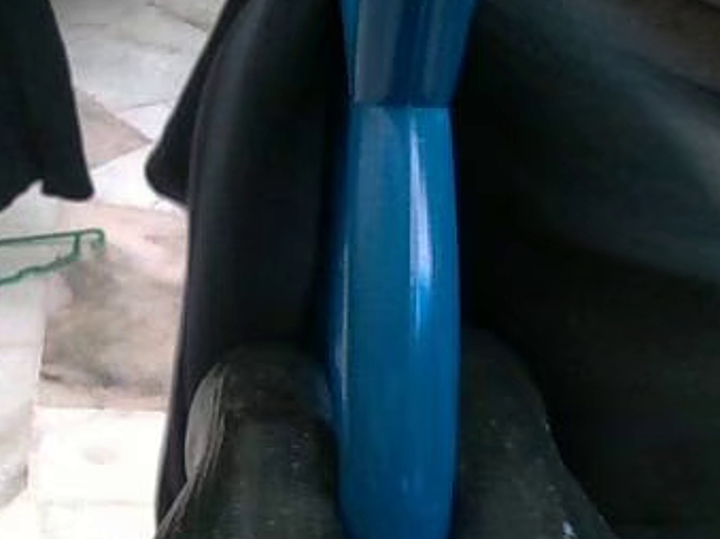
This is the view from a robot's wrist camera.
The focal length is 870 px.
How far does the point at [336, 512] lie from the point of view of this shot? Answer in a sentence.
The point at [336, 512] sits about 6.6 cm away.

How far does the point at [35, 391] lie from the point of view of this shot? Answer in a sentence.
The point at [35, 391] sits about 98.4 cm away.

How far does the point at [483, 423] lie from the point of view of this shot? Answer in a sentence.
The point at [483, 423] sits about 7.4 cm away.

How far does the point at [117, 272] lie from the point of view of this shot? Answer in a sentence.
The point at [117, 272] sits about 112.3 cm away.

How far does the point at [62, 293] lie from the point of view of this shot? Answer in a sentence.
The point at [62, 293] sits about 109.1 cm away.

